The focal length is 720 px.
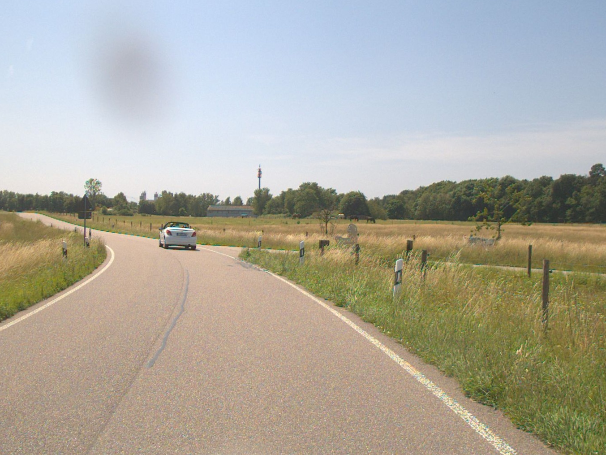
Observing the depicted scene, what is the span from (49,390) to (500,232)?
33.2 meters

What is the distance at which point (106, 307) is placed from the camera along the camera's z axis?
565 inches

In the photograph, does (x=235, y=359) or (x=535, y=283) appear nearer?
(x=235, y=359)

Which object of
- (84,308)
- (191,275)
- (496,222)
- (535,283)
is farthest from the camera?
(496,222)

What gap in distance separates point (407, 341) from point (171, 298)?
7.59 m

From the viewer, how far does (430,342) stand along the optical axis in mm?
9020

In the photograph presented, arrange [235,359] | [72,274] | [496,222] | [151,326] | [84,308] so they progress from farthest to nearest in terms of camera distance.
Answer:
[496,222], [72,274], [84,308], [151,326], [235,359]

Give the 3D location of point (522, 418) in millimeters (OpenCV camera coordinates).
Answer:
(1736, 1441, 5856)

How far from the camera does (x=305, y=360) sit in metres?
8.61

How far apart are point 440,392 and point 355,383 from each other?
87cm

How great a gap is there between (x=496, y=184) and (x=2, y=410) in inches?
1386

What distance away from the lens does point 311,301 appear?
16.1 m

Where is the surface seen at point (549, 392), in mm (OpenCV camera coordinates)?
(2019, 1289, 6090)

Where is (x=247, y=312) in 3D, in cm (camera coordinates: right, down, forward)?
(-103, 151, 1341)

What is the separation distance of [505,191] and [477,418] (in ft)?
111

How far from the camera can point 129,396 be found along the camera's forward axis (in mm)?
6742

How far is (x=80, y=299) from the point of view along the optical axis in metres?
16.4

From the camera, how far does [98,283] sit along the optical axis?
20.3 m

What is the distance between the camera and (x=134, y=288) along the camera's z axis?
18608 mm

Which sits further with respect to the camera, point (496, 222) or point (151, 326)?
point (496, 222)

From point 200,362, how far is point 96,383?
1403mm

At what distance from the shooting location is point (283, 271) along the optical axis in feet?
78.8

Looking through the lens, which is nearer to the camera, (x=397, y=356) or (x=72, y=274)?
(x=397, y=356)
